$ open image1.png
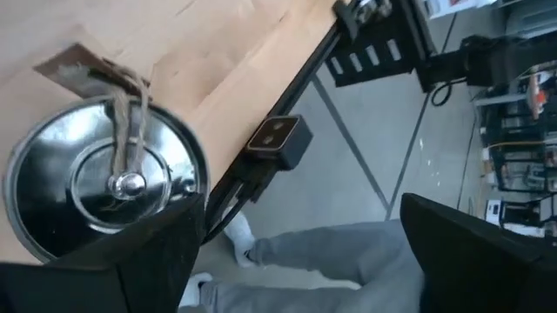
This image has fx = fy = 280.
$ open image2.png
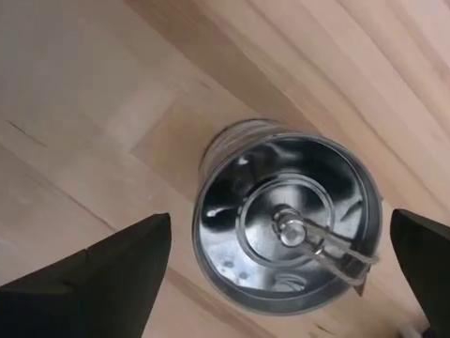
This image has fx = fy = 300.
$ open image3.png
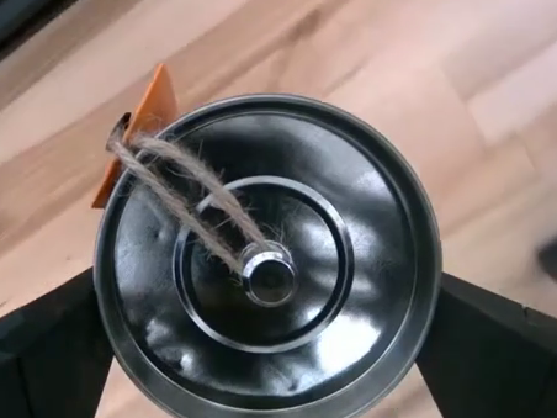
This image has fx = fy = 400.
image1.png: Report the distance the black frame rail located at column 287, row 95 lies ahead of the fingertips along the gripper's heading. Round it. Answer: 9 inches
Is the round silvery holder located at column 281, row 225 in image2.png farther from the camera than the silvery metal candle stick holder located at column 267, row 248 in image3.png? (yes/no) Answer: Yes
